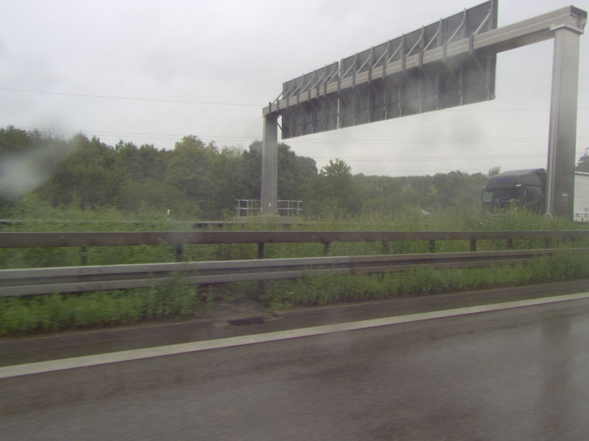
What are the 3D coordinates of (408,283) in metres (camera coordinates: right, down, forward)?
(2.04, 1.08, 8.24)

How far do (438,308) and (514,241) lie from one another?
454cm

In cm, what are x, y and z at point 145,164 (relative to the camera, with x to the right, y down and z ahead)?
(-1969, -716, 5957)

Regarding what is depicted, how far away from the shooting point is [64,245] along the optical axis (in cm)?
614

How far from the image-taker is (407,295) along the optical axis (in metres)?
8.17

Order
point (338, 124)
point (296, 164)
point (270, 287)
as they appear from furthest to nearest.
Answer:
1. point (296, 164)
2. point (338, 124)
3. point (270, 287)

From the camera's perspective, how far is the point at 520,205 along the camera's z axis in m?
12.7

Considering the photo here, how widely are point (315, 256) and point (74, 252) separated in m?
3.63

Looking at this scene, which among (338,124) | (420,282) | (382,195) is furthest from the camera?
(338,124)

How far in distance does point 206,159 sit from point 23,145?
20.2 m

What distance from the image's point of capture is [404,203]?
10903 mm

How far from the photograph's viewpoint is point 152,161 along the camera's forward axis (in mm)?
59335

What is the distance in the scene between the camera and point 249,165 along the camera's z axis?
48.2m

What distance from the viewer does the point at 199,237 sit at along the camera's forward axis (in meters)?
6.71

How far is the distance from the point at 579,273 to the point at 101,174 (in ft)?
149

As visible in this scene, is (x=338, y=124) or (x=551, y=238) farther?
(x=338, y=124)

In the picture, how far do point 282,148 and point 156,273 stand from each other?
44521 millimetres

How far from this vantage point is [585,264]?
11.3 m

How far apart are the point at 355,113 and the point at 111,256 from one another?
20459 millimetres

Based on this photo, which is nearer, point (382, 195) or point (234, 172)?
point (382, 195)

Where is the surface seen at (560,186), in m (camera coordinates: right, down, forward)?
(8.68, -1.08, 15.08)

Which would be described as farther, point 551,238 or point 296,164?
point 296,164

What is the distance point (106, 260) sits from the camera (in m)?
6.40
